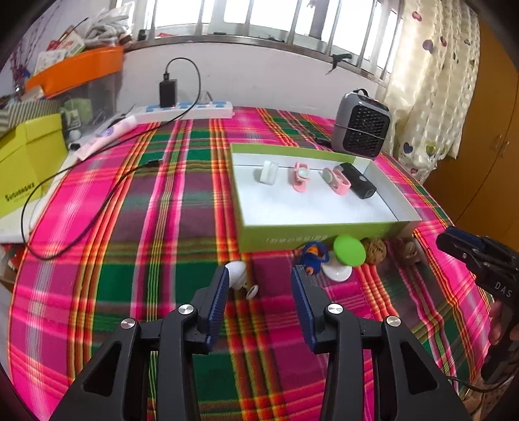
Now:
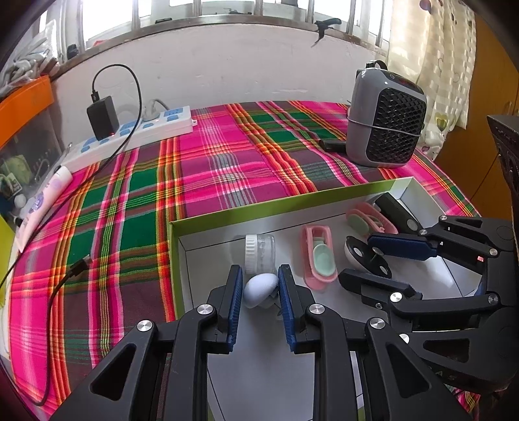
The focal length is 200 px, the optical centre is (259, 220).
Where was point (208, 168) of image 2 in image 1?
[243, 137]
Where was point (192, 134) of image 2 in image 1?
[231, 120]
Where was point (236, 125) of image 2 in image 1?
[261, 120]
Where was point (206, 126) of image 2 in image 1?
[241, 117]
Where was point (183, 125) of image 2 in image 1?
[226, 112]
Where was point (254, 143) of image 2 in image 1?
[272, 131]
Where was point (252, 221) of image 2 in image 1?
[269, 155]
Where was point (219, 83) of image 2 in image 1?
[252, 91]
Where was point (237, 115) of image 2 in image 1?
[262, 115]
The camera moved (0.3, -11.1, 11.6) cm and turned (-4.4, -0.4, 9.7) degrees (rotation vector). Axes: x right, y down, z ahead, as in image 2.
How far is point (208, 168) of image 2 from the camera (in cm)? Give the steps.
Same point in image 1: (243, 137)
Lens distortion: too large to triangulate
Estimated depth ≈ 21.4 cm
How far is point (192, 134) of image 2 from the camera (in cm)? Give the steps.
Same point in image 1: (231, 120)
Lens distortion: too large to triangulate
Estimated depth ≈ 27.3 cm
